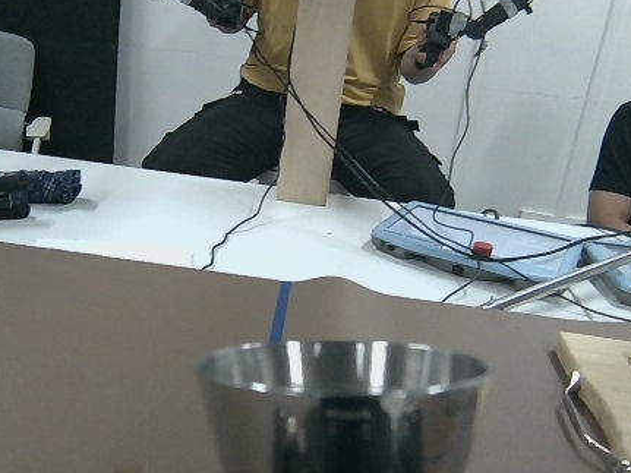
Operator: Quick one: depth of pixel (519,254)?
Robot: 1.05 meters
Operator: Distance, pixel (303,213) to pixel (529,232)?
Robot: 0.38 meters
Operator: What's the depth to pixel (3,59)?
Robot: 2.18 meters
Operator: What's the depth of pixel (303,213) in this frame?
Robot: 1.20 meters
